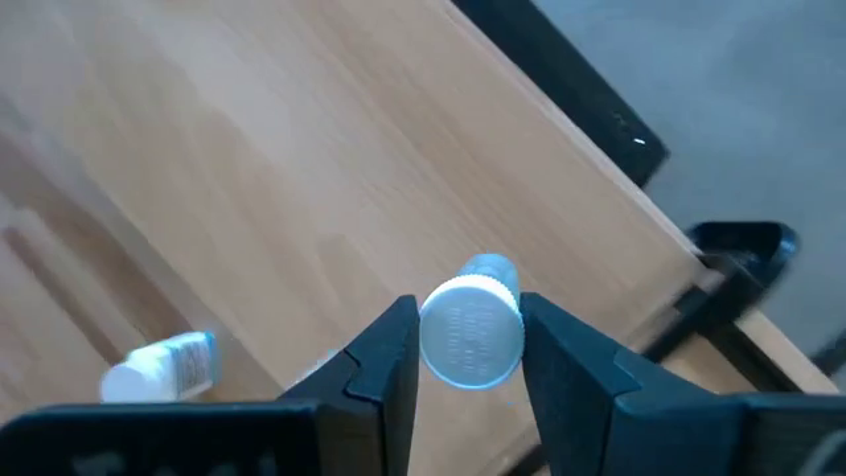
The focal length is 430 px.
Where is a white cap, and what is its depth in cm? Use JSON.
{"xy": [471, 321], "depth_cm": 9.9}
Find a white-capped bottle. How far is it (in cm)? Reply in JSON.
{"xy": [168, 370], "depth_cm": 32.4}
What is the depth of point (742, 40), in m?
1.100
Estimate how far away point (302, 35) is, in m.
0.221
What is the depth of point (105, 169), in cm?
23.4
